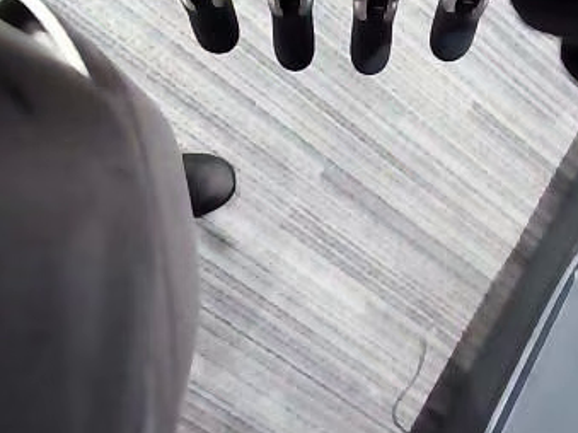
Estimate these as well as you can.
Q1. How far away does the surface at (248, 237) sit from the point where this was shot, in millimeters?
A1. 559 mm from the camera.

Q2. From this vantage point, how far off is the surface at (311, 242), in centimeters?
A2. Roughly 57.1 cm from the viewpoint.

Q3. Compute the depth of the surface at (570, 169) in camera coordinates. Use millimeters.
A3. It's about 624 mm away.

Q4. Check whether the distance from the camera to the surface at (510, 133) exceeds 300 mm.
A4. yes

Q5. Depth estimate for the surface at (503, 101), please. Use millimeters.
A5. Its depth is about 614 mm.

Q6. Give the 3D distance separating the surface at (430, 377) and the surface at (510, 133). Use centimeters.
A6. Around 30.9 cm.

